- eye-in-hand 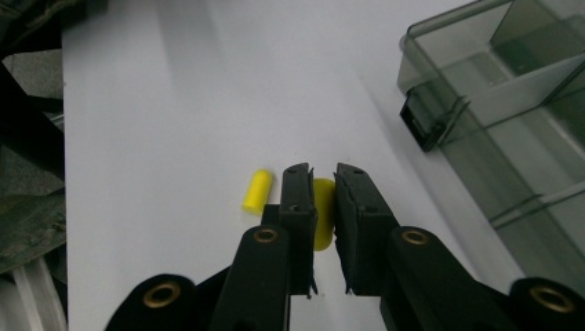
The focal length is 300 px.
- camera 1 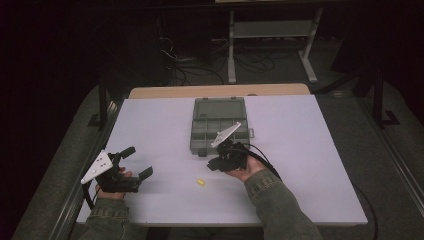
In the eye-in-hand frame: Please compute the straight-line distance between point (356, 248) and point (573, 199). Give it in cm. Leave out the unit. 14.0
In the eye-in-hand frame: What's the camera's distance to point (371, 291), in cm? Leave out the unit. 7.4
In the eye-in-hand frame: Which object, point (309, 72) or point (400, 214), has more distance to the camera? point (309, 72)
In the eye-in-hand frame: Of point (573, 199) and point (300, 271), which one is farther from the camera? point (573, 199)
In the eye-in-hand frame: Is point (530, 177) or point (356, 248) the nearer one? point (356, 248)
